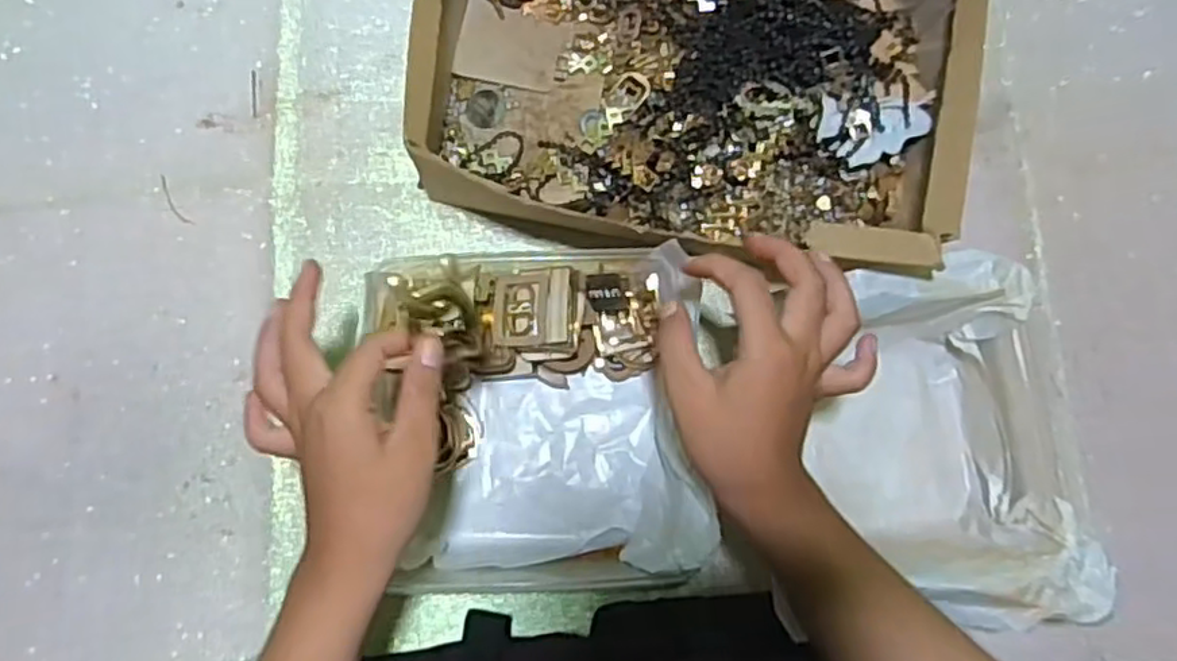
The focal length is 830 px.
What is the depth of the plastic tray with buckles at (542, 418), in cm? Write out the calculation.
Opposite edges: (364, 315), (697, 315)
Actual size ~ 20.8 cm
Size in pixels = 697 - 364 = 333 px
Depth = focal length * actual size / size in pixels = 830 * 20.8 / 333 = 51.8 cm
